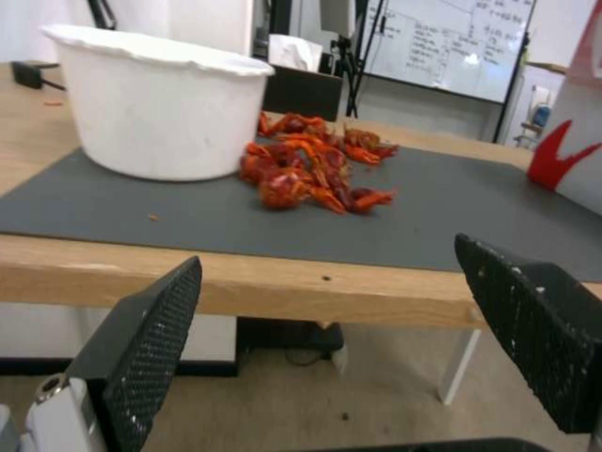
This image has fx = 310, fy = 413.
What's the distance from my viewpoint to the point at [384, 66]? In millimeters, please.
It's about 2552 mm away.
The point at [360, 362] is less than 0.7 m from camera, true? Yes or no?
no
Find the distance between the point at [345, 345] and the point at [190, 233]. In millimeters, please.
I'd say 1189 mm.
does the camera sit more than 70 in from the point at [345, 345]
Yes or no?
no
